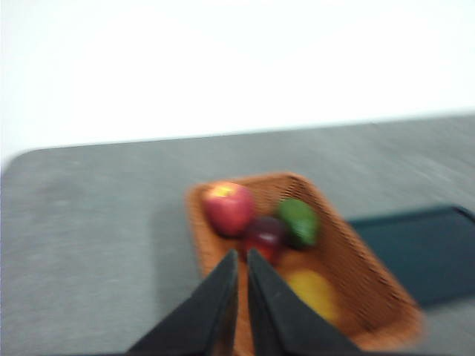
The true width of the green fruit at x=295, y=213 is 41mm.
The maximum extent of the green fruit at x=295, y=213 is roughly 73mm.
